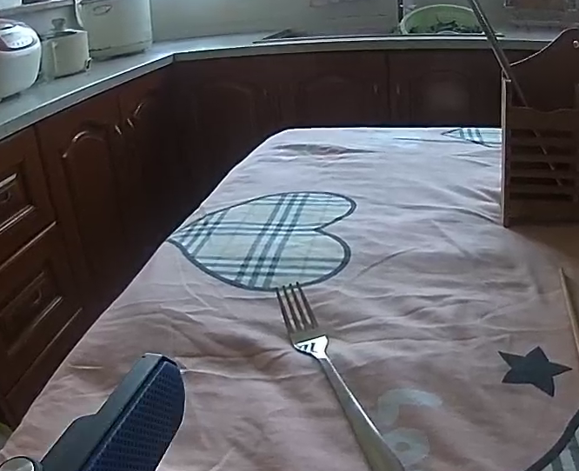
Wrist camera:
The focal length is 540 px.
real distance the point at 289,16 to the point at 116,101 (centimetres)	99.0
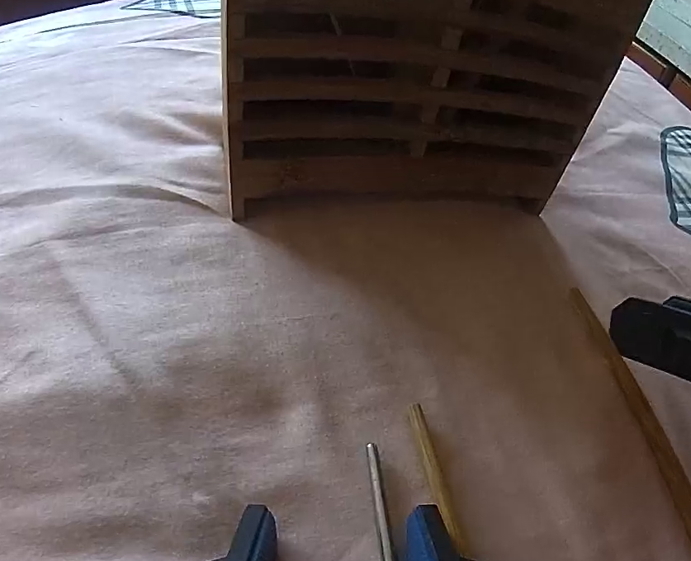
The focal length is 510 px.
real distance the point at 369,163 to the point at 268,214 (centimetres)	4.2
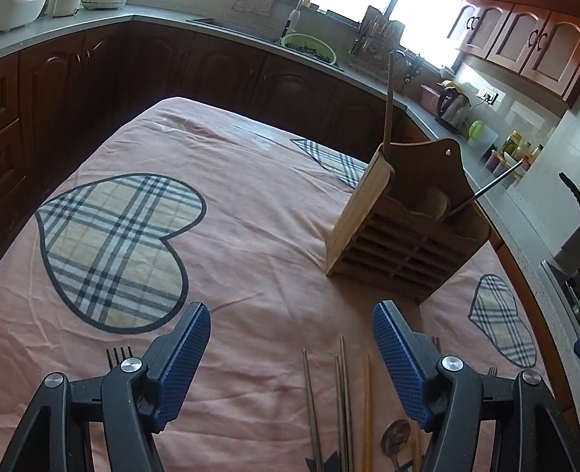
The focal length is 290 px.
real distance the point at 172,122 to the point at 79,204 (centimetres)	24.2
